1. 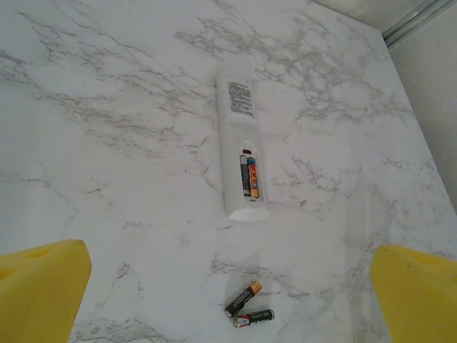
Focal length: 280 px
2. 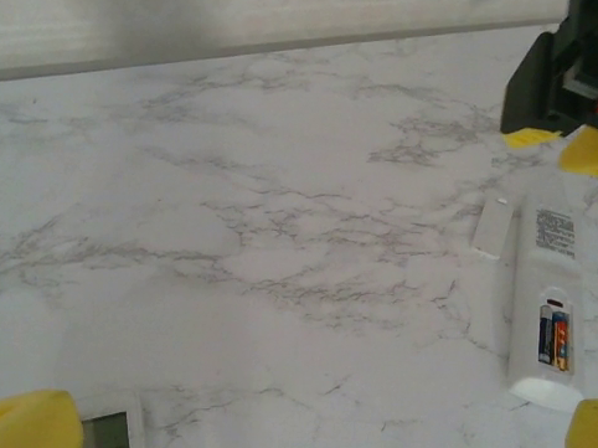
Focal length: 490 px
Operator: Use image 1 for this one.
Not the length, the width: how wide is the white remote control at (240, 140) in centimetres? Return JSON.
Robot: {"answer_cm": 4.7}
